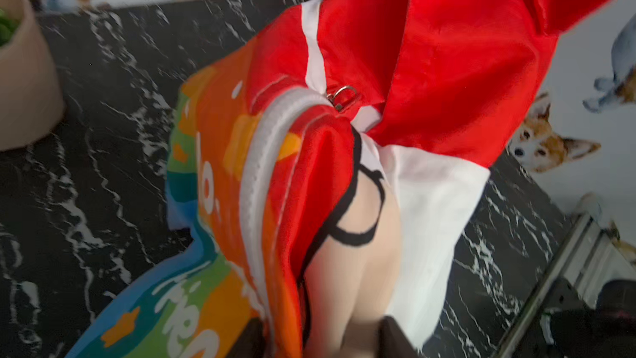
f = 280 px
sideways and up-down fingertip shift to the white zipper near <261, 169> (mm; count right and up as positive): [-19, +50]
gripper advance to level with the white zipper near <261, 169> (mm): 14
